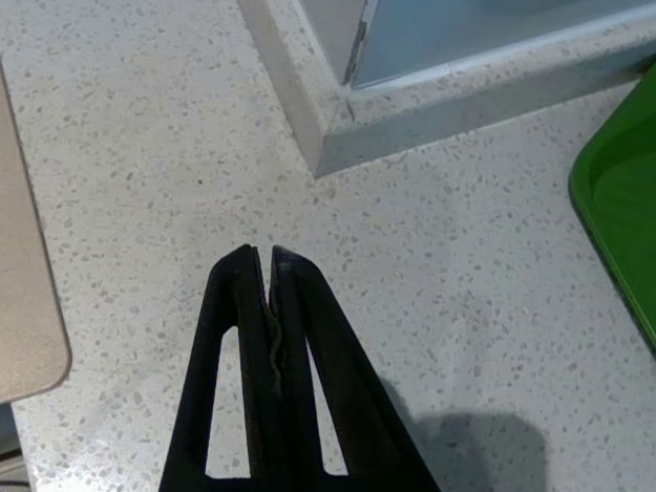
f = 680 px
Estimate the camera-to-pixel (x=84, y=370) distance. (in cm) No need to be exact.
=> I'd say 30cm.
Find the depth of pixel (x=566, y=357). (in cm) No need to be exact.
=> I'd estimate 34cm.
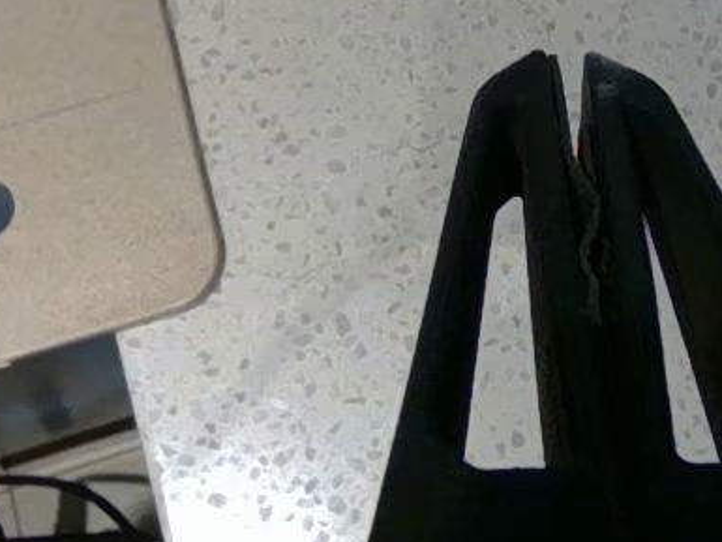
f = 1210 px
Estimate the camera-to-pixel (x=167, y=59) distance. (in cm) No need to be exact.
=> I'd say 34cm.
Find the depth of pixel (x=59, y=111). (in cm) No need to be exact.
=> I'd estimate 34cm.
